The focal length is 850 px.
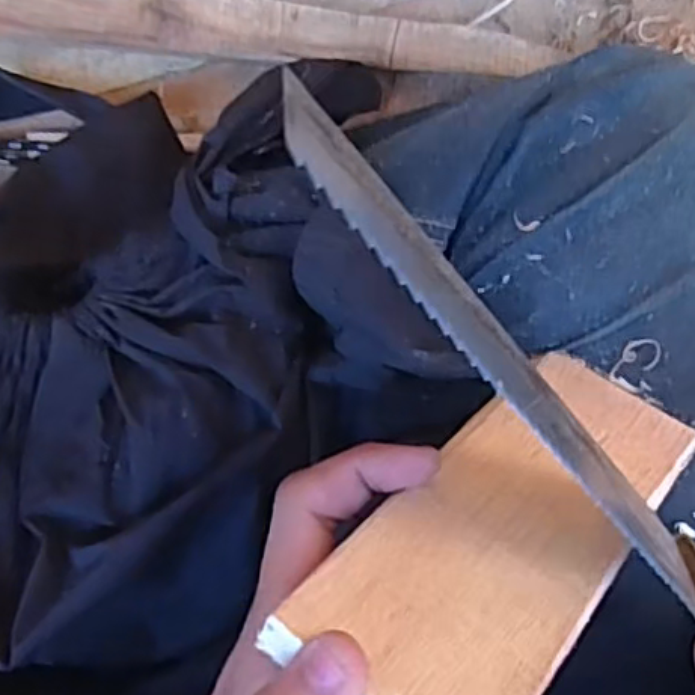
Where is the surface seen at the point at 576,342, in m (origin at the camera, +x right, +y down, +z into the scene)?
(0.081, -0.002, 0.295)

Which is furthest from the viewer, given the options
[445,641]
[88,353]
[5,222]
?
[5,222]

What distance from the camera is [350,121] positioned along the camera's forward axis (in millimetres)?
394

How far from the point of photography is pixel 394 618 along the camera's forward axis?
214 mm

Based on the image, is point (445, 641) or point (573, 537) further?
point (573, 537)

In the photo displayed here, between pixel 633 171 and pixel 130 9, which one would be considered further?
pixel 130 9

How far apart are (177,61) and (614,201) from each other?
311mm

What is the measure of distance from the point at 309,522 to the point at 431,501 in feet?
0.112

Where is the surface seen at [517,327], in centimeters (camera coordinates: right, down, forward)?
(6.0, -0.7, 29.6)

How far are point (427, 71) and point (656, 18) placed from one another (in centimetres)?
14.2

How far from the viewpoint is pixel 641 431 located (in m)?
0.279

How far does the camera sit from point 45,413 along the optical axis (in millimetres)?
306

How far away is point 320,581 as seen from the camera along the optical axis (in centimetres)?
21.8

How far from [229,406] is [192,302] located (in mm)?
39

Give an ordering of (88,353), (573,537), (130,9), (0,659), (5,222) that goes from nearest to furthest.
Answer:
(573,537), (0,659), (88,353), (5,222), (130,9)

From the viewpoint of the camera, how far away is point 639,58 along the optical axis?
311 millimetres

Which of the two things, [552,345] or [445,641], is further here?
[552,345]

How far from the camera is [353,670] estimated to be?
0.639ft

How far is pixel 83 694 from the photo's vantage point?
32.0 centimetres

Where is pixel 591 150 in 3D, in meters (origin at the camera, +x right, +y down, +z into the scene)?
(0.088, -0.072, 0.296)

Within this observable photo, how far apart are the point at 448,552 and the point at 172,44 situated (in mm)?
356

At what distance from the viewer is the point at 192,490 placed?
285mm

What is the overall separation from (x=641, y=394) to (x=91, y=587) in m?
0.190
